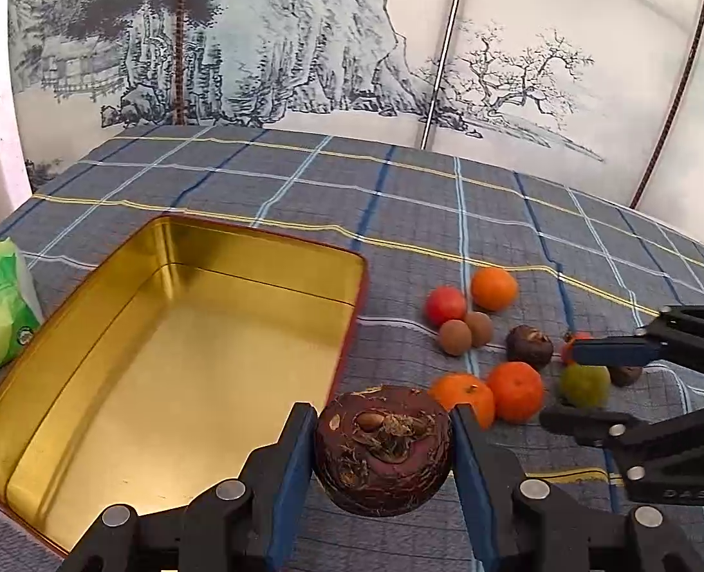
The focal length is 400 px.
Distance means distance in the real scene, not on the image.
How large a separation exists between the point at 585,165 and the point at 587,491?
2.372 feet

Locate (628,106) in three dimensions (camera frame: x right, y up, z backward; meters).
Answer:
(0.545, 0.379, -0.597)

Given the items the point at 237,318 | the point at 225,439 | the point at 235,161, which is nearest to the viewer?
the point at 225,439

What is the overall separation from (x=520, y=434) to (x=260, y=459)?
0.653 ft

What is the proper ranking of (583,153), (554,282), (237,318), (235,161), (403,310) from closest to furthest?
1. (237,318)
2. (403,310)
3. (554,282)
4. (235,161)
5. (583,153)

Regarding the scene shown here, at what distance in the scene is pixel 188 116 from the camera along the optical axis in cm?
70.5

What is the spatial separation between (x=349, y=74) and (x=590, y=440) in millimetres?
699

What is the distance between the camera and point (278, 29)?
0.602m

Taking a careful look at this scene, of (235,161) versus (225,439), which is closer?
(225,439)

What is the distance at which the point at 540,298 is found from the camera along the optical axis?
1.105 feet

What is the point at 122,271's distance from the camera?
0.839 feet

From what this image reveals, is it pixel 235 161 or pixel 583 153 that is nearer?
pixel 235 161

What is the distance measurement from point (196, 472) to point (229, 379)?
0.219 ft

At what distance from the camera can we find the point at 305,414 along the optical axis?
10.5 centimetres

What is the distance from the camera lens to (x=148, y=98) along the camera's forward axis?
26.44 inches

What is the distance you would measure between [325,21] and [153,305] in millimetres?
589

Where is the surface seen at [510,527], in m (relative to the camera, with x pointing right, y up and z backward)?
(0.030, -0.047, -0.062)

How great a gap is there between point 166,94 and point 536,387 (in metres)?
0.802

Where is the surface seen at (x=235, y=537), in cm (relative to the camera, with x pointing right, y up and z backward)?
(-2.4, -4.8, -6.3)

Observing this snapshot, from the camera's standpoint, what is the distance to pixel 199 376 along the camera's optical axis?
0.778ft

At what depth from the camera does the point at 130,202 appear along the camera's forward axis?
15.61 inches

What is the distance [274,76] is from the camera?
2.177 ft
